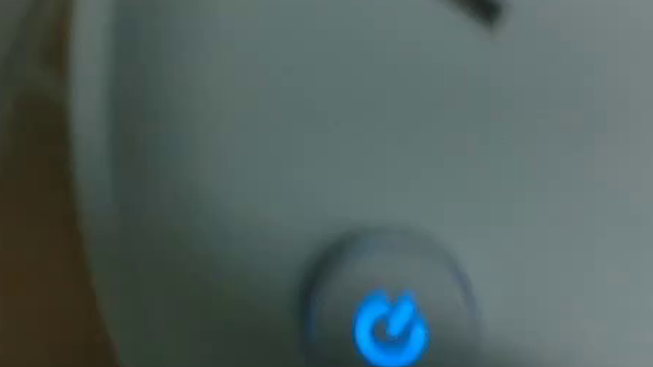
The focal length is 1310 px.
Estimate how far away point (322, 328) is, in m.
0.12
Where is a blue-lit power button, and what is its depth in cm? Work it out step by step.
Position in the image: (391, 306)
Edges: (307, 299), (475, 306)
Apparent size = √((475 − 307)² + (306 − 299)²) = 168 px
Real size ≈ 1.6 cm
Depth = focal length × real size ÷ apparent size = 1310 × 1.6 ÷ 168 = 12.5 cm
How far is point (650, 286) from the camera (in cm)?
12.1
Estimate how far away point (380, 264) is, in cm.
12.1
